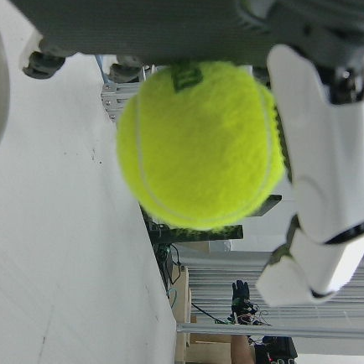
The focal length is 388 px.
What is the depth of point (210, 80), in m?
0.110
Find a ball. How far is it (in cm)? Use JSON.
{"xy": [200, 147], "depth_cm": 11.1}
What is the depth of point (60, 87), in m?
0.485
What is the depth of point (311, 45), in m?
0.072
